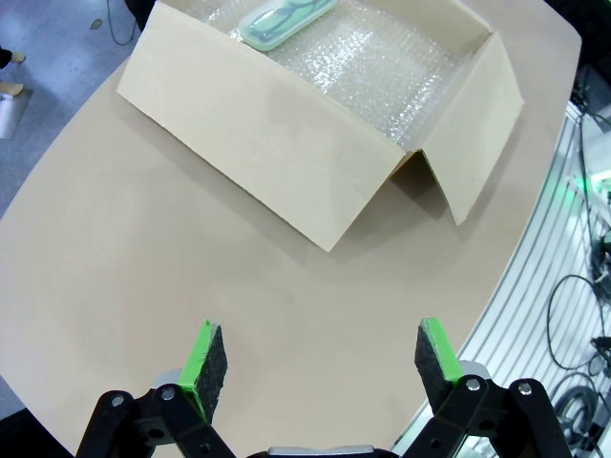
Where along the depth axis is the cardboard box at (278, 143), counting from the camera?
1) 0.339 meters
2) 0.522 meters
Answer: 1
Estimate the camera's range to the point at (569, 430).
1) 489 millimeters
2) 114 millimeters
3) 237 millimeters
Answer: 1
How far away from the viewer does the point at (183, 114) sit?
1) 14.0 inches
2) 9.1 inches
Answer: 1
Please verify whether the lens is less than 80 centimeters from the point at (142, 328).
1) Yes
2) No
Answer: 1
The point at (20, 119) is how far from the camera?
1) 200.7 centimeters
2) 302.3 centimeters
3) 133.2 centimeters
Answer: 3
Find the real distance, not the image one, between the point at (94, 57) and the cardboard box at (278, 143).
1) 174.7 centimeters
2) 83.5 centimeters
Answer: 1
